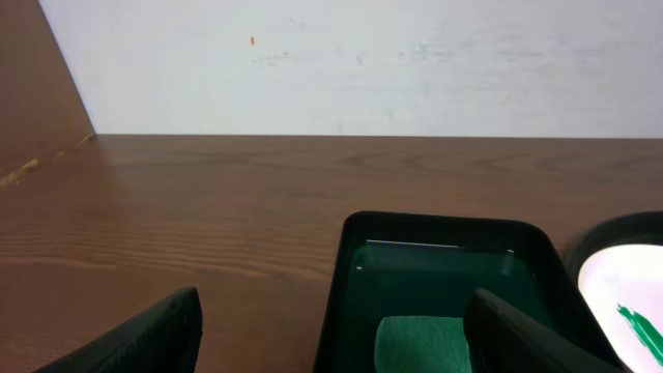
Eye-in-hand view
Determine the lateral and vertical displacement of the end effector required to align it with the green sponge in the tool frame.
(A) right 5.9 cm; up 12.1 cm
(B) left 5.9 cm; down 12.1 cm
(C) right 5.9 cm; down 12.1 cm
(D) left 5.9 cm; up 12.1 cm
C
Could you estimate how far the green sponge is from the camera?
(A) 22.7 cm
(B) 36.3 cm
A
